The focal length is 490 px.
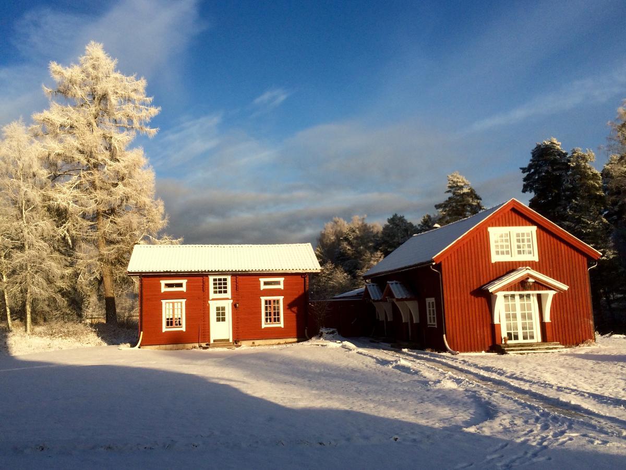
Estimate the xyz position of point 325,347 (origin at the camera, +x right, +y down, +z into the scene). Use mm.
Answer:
(584, 5351, 23453)

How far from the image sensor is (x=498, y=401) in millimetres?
11141

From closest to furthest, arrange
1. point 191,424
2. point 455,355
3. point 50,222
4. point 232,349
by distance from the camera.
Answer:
point 191,424 → point 455,355 → point 232,349 → point 50,222

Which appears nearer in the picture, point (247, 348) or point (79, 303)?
point (247, 348)

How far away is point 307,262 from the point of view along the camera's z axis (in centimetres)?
2905

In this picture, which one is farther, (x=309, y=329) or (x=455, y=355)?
(x=309, y=329)

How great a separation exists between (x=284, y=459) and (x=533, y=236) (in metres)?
18.5

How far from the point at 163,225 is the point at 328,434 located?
27.6m

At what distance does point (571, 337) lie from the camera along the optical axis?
71.4 feet

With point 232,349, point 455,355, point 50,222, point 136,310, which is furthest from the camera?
point 136,310

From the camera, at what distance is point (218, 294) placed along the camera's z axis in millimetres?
27141

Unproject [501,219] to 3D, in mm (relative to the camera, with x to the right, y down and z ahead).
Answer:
(8450, -715, 22141)

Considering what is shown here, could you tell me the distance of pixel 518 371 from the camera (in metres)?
15.3

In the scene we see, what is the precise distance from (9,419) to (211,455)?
5.16m

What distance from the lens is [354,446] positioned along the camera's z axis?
26.2ft

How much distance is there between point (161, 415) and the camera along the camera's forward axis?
10117 mm

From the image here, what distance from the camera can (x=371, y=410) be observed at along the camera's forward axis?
34.2 feet

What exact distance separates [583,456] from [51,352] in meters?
25.2

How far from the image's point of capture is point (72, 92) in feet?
106

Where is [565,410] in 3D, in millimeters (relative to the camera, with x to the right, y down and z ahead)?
(5243, 3638, 10242)

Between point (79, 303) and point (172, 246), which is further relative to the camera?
point (79, 303)

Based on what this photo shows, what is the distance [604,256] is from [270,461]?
1331 inches

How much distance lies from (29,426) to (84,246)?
2522 centimetres
